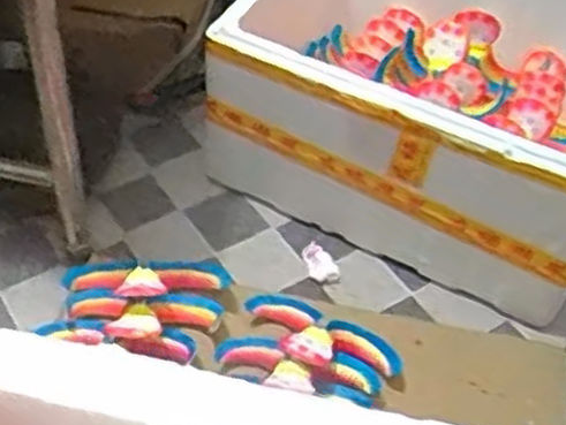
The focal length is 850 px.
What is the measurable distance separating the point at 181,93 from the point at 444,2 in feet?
1.58

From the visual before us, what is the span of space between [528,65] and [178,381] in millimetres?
1275

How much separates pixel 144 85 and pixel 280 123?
11.86 inches

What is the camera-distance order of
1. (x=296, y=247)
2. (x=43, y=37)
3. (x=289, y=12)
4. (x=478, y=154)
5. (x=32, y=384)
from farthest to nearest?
(x=289, y=12), (x=296, y=247), (x=478, y=154), (x=43, y=37), (x=32, y=384)

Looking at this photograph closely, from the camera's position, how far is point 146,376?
0.30 meters

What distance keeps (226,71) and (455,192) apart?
385 millimetres

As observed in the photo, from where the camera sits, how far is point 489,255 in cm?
122.8

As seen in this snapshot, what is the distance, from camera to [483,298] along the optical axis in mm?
1304

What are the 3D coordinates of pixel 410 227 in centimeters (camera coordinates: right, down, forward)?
(18.7, 2.2, 126.4)

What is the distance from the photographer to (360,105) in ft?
3.87

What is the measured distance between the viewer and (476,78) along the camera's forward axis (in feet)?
4.54

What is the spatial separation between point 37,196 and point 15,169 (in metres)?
0.05

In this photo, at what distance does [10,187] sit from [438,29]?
2.467 ft

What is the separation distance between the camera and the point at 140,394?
0.30m

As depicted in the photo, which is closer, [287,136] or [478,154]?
[478,154]

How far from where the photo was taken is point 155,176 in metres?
1.48

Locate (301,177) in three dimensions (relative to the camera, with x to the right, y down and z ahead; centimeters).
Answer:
(2.8, -5.4, 134.1)

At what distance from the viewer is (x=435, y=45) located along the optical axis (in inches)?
57.79

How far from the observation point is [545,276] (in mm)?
1201

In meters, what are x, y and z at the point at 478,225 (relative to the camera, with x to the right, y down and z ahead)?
(0.270, 0.018, 1.194)

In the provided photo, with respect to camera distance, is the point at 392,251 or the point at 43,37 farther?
the point at 392,251

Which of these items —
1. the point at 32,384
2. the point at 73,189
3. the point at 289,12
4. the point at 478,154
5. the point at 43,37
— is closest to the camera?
the point at 32,384
